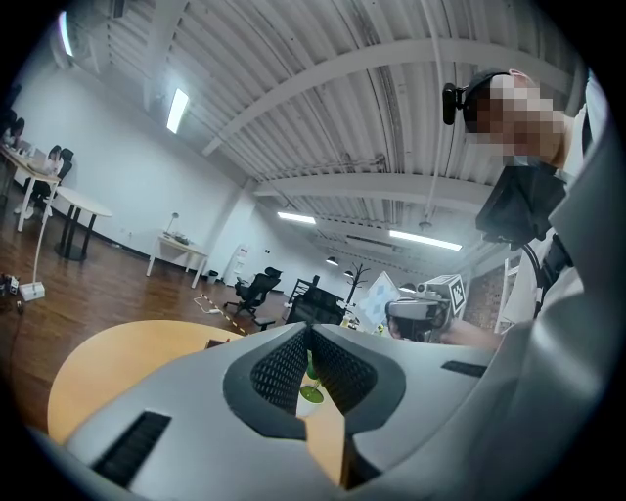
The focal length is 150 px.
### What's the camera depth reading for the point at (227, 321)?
205 cm

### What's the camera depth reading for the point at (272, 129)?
197 cm

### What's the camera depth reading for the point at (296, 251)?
587 cm

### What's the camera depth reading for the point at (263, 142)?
233 cm

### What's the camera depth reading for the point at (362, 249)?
512 cm

